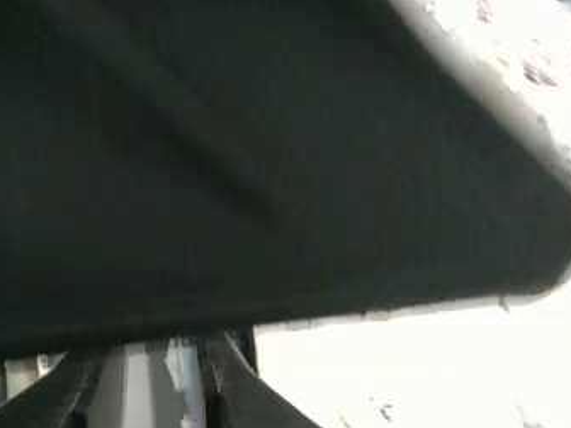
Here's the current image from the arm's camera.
Q: How far into the scene is the surface at (344,68), counting from the camera (centimeters)? Roughly is fine. Reply in plain English.
A: Along the camera's viewing axis, the surface at (344,68) is 6 centimeters out.
Q: Which of these is closer to the viewer: the surface at (469,39) or the surface at (140,56)? Reply in plain English.
A: Of the two, the surface at (469,39) and the surface at (140,56), the one nearest the camera is the surface at (140,56).
Q: Tell me if the surface at (359,362) is nearer to the camera than 10 centimeters.
A: Nope.
Q: What depth does the camera see the surface at (471,168) at (centimeters)? Roughly is fine. Reply in plain English.
A: From where the picture was taken, the surface at (471,168) is about 6 centimeters away.
